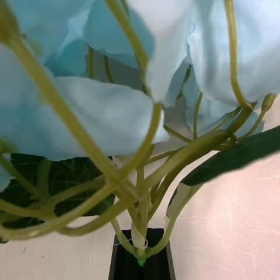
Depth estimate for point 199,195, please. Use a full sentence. Point 199,195 lies at roughly 11.9 centimetres from the camera.
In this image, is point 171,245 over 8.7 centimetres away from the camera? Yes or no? Yes
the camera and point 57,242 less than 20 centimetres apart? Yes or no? Yes
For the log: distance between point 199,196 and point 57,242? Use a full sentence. Between point 199,196 and point 57,242, the distance is 7.7 centimetres.
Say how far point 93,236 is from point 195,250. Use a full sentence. Measured in 3D, the distance from point 93,236 to point 195,250 is 5.3 centimetres.
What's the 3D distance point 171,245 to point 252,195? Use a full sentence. The estimated distance from point 252,195 to point 171,245 is 4.9 centimetres.
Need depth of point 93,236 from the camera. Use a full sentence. Along the camera's viewing axis, point 93,236 is 12.1 centimetres out.
